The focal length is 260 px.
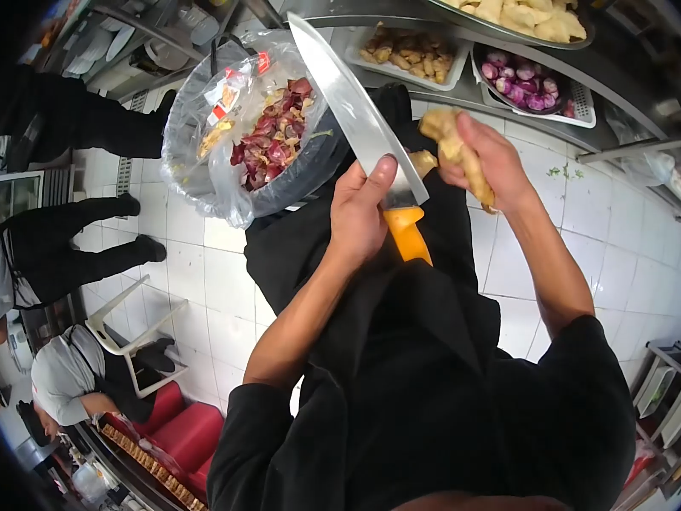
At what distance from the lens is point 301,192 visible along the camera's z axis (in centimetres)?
41.8

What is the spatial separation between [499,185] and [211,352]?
1.374 m

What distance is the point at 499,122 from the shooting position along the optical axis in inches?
28.40

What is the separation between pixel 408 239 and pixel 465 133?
0.129m

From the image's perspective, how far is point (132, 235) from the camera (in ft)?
3.669

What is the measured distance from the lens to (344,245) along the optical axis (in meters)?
0.259

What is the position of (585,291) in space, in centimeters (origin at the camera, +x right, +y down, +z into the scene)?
(33.6, 4.9, 23.8)

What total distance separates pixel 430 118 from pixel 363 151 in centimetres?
7.4

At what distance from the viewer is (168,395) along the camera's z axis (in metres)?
0.990

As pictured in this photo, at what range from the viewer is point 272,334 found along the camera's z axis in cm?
32.1

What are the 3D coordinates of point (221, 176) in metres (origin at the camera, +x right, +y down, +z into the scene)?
(-0.210, -0.138, 0.410)

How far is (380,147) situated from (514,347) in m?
1.026

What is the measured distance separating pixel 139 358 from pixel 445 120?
152.9cm

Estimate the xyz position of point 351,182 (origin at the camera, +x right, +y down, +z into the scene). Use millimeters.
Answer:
(10, -73, 256)

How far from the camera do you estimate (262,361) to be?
318mm

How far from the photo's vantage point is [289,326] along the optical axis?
306 millimetres

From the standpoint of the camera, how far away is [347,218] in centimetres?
24.6
